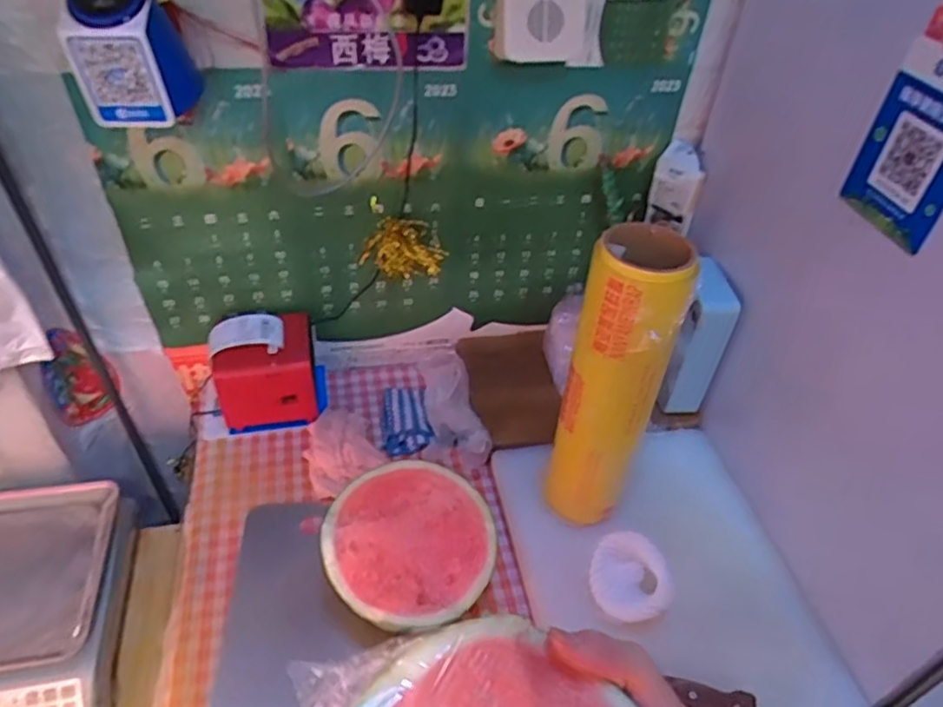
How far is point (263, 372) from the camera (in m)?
0.84
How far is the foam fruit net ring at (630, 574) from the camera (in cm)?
69.9
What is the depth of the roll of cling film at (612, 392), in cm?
69.6
